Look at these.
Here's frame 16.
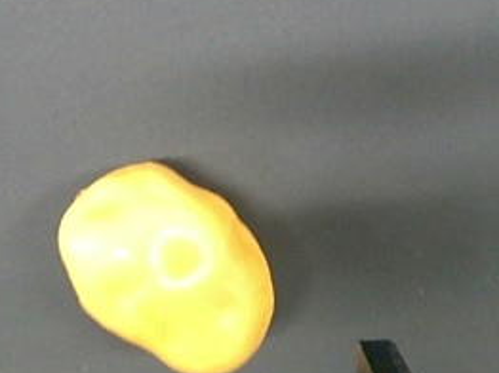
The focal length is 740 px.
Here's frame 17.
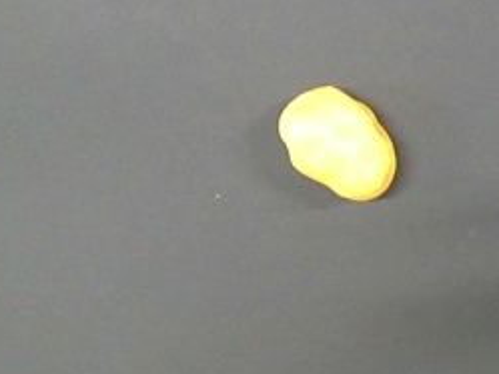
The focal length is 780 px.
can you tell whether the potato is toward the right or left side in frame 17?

Right

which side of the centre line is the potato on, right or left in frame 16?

Left

